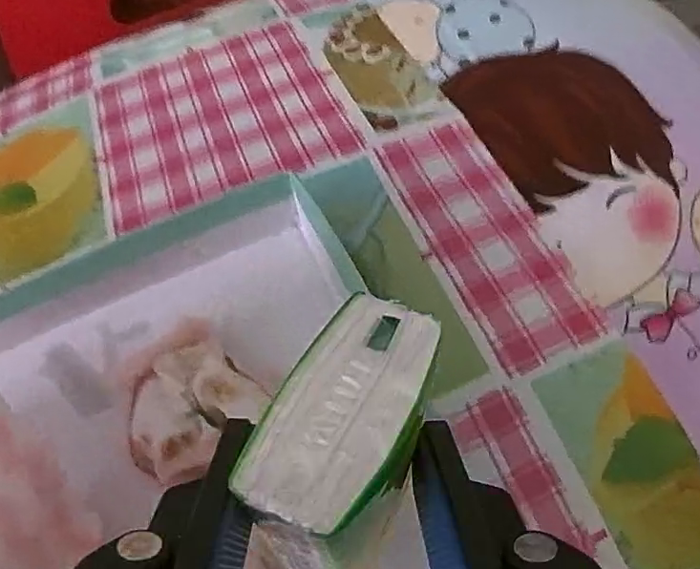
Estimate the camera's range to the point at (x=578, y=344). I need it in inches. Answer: 7.7in
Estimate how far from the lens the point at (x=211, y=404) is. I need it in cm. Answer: 17.2cm
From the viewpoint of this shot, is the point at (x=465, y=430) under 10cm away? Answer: No
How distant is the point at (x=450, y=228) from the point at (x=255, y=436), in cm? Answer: 15.4cm
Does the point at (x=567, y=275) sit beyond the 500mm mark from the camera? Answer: No
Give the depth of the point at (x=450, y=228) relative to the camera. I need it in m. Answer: 0.230m
